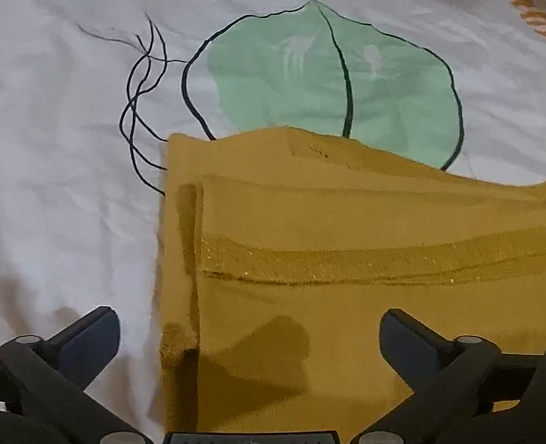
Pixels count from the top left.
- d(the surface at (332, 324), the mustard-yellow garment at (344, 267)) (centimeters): 3.2
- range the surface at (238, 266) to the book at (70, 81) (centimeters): no book in view
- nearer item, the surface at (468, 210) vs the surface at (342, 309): surface at (342, 309)
